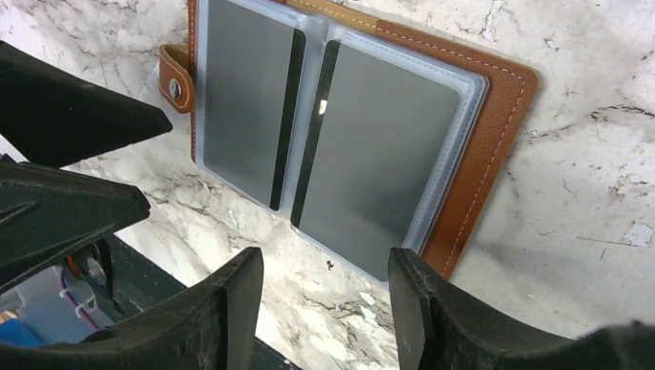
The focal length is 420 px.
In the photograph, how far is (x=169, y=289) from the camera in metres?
0.338

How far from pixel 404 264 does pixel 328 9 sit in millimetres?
98

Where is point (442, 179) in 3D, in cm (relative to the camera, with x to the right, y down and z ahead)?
(4.1, -0.2, 14.4)

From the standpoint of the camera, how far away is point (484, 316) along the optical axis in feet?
0.264

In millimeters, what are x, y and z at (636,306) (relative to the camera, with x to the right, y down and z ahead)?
(100, 39, 127)

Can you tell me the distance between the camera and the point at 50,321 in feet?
2.055

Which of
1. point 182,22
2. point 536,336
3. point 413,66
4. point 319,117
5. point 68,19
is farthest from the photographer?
point 68,19

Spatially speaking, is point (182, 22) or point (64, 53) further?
point (64, 53)

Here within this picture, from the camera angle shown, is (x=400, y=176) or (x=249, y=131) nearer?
(x=400, y=176)

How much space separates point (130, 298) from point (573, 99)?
1.305 feet

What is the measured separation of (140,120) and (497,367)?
201 mm

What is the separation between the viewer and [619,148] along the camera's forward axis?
4.60 inches

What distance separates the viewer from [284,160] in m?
0.186

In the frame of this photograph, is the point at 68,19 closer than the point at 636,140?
No

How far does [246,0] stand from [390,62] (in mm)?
69

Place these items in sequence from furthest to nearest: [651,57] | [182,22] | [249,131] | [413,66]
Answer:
1. [182,22]
2. [249,131]
3. [413,66]
4. [651,57]

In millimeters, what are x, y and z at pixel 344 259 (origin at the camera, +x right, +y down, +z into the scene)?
(8, 33, 183)

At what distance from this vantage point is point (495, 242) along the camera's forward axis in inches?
5.91

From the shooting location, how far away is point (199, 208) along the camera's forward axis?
10.51 inches

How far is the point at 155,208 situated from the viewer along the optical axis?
30.3 cm

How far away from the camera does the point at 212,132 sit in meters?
0.210

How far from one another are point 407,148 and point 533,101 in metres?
0.043
